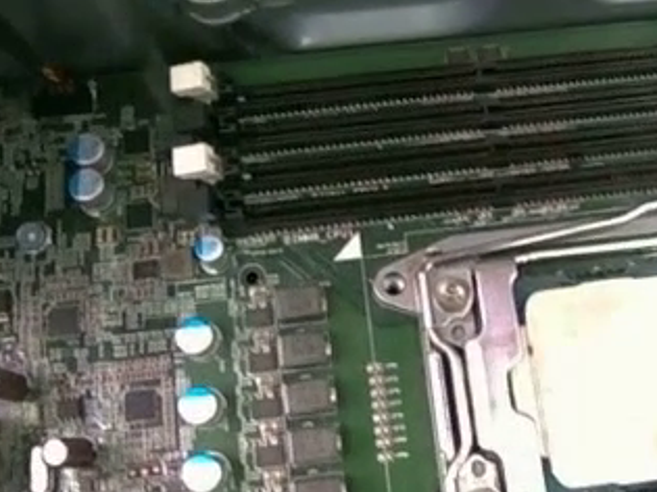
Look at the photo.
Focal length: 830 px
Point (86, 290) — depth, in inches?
roughly 7.8 in
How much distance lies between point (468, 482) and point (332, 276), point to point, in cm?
roughly 5.5 cm
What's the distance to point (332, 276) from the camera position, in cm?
roughly 19.5 cm
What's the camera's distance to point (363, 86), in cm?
roughly 20.4 cm
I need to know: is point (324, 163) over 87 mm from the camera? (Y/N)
Y
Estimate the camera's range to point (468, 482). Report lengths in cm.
roughly 17.7 cm
